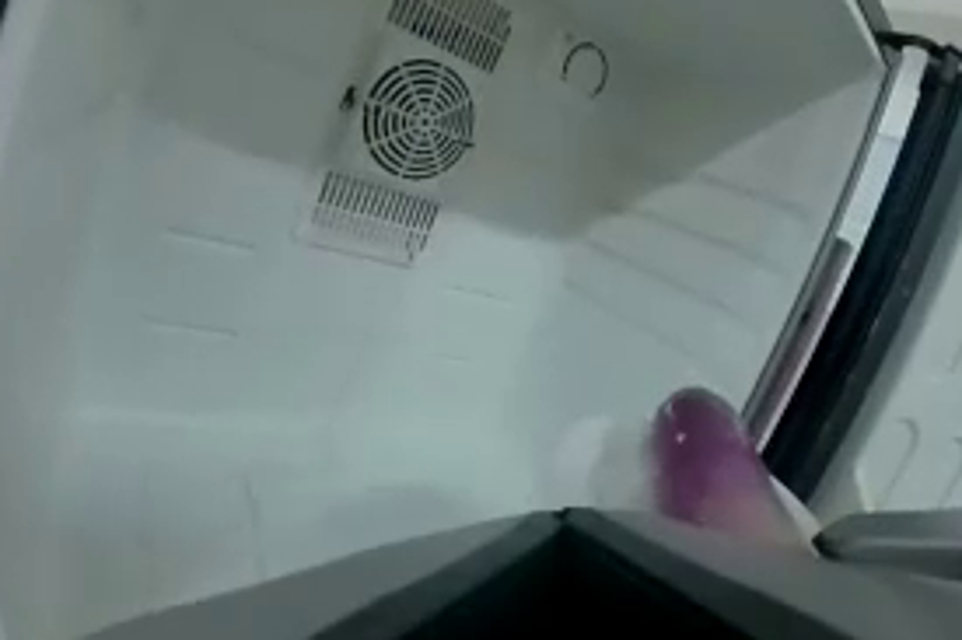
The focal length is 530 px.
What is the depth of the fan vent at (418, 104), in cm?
37.4
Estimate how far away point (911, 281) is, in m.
0.294
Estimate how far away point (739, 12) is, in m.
0.310
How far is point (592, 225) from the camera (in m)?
0.469
